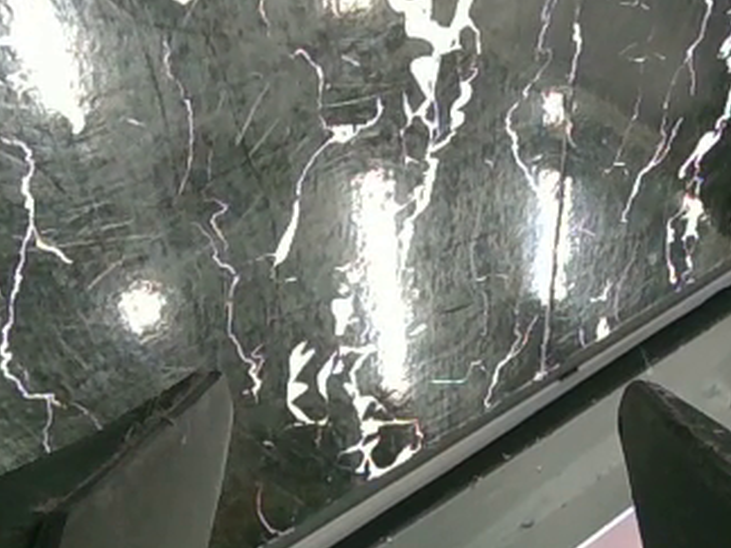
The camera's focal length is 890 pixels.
How far does the surface at <476, 365> lie from the point of view of this shot in centimetres? Roughly is fine. -> 32
Between the surface at <168, 266> and the surface at <39, 73>, what's closest to the camera? -> surface at <39, 73>
Need depth of the surface at <422, 127> from the camera. Give it in centimetres. Roughly is fine. -> 24
The surface at <168, 223> is how far from the camera in centimetres? Roughly is fine. -> 21
Please give distance of the surface at <476, 365> from the surface at <39, 73>. Give it in centimetres. Roughly is fine. -> 19
